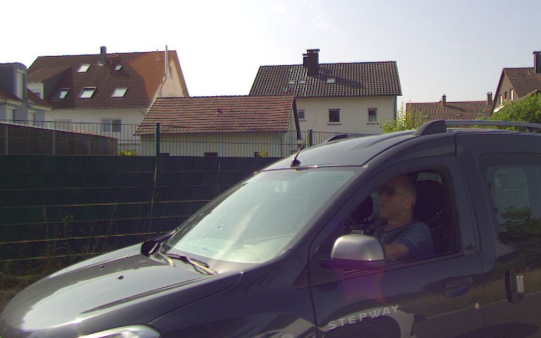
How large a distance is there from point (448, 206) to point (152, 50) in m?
52.5

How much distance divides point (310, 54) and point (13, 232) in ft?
143

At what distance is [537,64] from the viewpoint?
50.3 metres

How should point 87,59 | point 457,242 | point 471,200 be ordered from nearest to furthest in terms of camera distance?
1. point 457,242
2. point 471,200
3. point 87,59

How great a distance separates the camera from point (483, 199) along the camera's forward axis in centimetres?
355

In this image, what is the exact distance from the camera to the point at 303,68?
48287 mm

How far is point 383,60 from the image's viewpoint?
159 feet

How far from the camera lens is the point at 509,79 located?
48418 mm

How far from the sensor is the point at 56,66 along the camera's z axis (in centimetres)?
5094

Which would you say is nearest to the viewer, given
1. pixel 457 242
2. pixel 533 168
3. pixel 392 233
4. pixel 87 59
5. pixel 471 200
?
pixel 457 242

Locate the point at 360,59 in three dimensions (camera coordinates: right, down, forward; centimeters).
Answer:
(860, -999, 4951)

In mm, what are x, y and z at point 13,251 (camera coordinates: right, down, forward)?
(-3065, 943, 6358)

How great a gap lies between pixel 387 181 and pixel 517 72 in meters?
52.1

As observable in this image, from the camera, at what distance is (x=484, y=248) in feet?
8.63

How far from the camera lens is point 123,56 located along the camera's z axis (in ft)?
172

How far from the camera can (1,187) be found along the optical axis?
6.27 m

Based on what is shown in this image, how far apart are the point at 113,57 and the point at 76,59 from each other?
3846mm

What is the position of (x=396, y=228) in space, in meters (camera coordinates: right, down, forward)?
(1.07, 0.48, 4.41)

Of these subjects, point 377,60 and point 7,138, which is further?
point 377,60

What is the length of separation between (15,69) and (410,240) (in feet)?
134

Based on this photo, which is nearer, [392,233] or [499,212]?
[499,212]

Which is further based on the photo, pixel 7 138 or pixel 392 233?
pixel 7 138

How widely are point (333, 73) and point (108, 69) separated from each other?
21.5 meters
